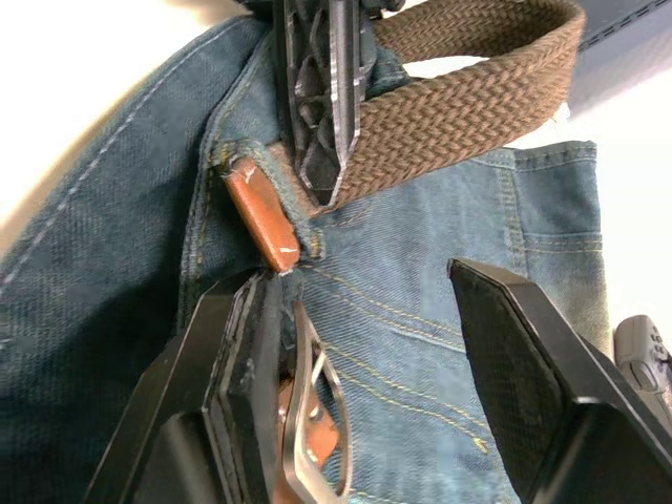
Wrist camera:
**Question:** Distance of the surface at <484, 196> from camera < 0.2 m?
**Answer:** no

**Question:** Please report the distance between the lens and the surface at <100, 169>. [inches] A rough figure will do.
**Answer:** 4 in

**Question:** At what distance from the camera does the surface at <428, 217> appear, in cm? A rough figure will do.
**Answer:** 22 cm

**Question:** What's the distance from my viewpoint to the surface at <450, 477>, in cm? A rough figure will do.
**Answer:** 16 cm

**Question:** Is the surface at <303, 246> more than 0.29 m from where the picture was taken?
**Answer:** no

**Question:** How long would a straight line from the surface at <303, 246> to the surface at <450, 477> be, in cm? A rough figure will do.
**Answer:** 11 cm

